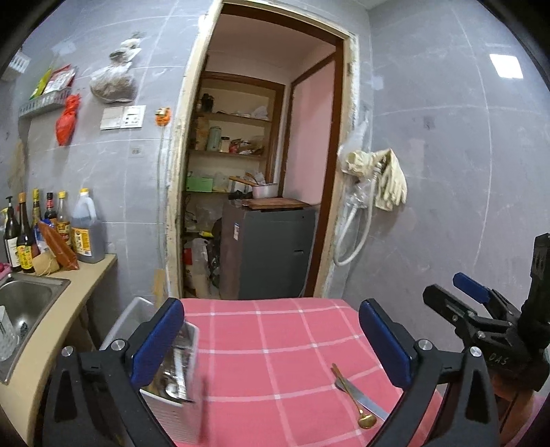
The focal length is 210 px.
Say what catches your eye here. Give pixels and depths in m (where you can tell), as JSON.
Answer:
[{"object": "sink", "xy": [20, 302]}, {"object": "gloves", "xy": [388, 182], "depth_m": 0.697}, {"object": "pink checked tablecloth", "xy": [275, 330], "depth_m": 0.422}, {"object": "doorway", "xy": [261, 172], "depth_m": 2.068}, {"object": "bottles", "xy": [63, 225]}]

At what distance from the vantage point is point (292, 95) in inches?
67.50

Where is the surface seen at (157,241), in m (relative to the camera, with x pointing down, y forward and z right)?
(0.006, 0.698, -0.419)

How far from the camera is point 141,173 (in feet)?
1.99

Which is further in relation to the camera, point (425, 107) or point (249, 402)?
point (425, 107)

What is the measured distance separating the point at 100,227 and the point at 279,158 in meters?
1.70

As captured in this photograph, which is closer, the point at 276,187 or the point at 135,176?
the point at 135,176

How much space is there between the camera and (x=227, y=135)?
6.187 ft

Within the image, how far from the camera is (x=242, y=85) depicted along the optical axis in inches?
65.67

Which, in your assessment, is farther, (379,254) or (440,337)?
(379,254)

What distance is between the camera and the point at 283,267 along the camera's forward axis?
53.66 inches

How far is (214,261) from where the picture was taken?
1772 millimetres

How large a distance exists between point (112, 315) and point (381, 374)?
3.208ft

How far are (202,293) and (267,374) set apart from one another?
5.111 ft

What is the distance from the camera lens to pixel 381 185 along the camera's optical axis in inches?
29.02

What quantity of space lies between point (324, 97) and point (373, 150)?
715 millimetres

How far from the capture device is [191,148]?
5.652 feet

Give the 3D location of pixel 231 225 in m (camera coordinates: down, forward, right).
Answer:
(-0.093, 1.384, -0.266)
